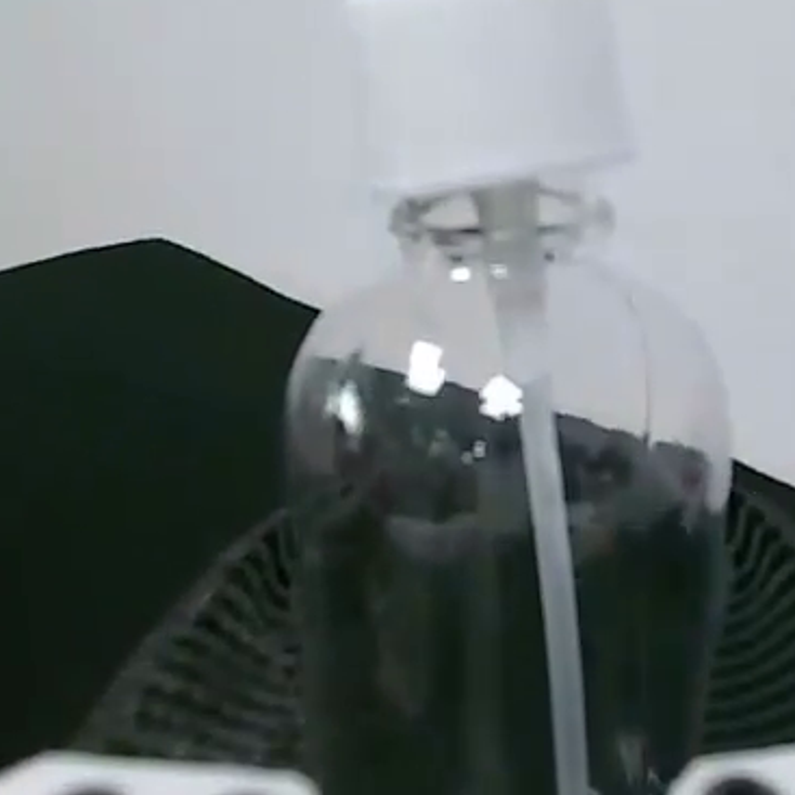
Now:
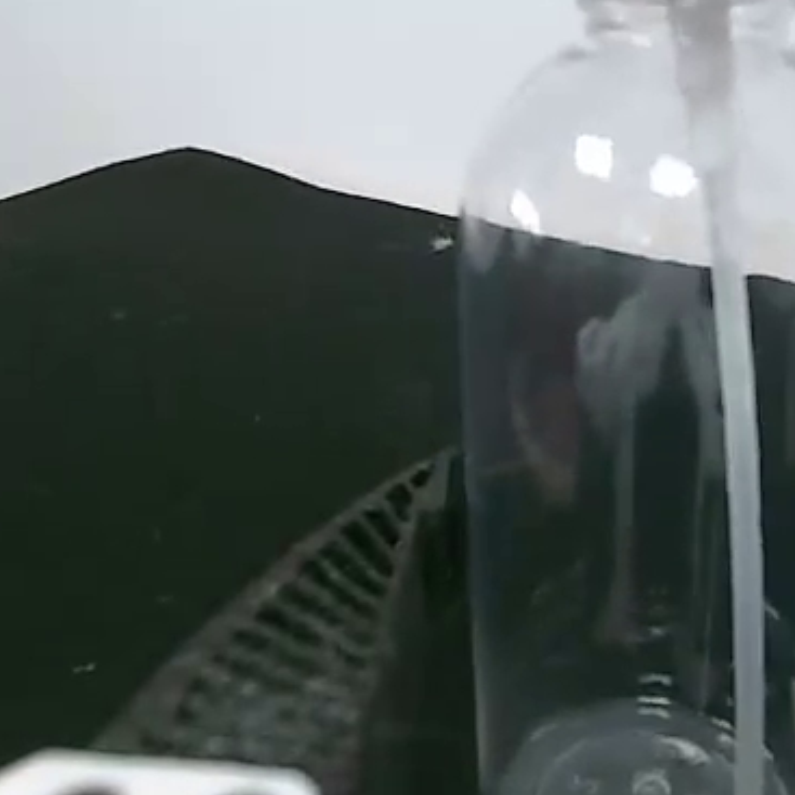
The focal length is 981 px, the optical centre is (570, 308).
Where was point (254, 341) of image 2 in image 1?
[197, 482]
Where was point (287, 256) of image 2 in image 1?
[236, 383]
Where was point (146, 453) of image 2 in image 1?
[78, 610]
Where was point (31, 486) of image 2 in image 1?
out of view
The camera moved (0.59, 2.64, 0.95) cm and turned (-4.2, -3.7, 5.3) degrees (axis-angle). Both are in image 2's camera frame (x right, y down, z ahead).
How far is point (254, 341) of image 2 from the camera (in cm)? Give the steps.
Same point in image 1: (197, 482)
Lens distortion: small
With the camera's turn undone = (197, 482) rotated by (4.2, 3.7, -5.3) degrees = (285, 435)
Disparity in y = 435 - 341 = 94 px
Pixels from centre = 435 - 308 = 127 px
Depth = (focal length * move down - pixels from centre * move ahead) / disparity = (981 * 2.64 - 127 * 0.95) / 94 = (2589.84 - 120.65) / 94 = 2469.19 / 94 = 26.3 cm
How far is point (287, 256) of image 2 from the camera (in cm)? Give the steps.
Same point in image 1: (236, 383)
Lens distortion: small
With the camera's turn undone = (236, 383) rotated by (4.2, 3.7, -5.3) degrees = (311, 337)
Disparity in y = 337 - 256 = 81 px
Pixels from centre = 337 - 308 = 29 px
Depth = (focal length * move down - pixels from centre * move ahead) / disparity = (981 * 2.64 - 29 * 0.95) / 81 = (2589.84 - 27.55) / 81 = 2562.29 / 81 = 31.6 cm
